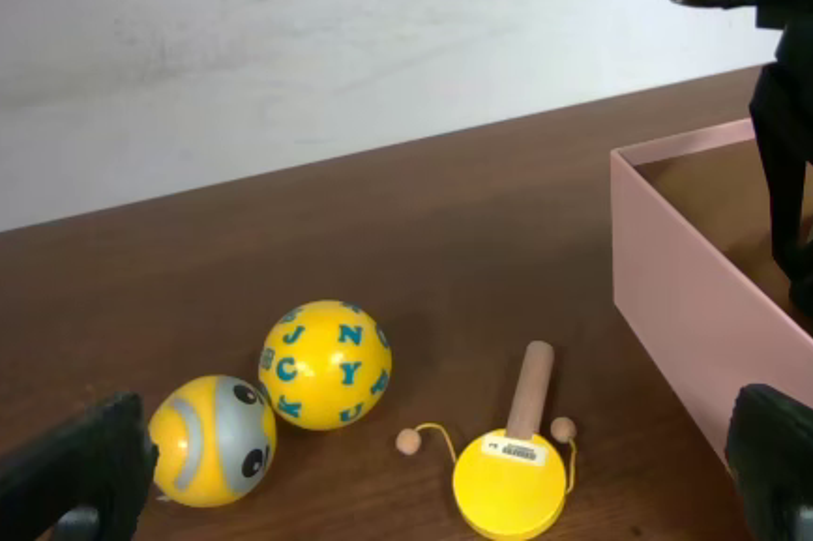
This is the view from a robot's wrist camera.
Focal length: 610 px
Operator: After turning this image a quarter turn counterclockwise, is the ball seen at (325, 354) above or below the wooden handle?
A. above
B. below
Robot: B
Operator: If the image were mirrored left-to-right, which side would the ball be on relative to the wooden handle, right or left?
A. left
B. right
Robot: B
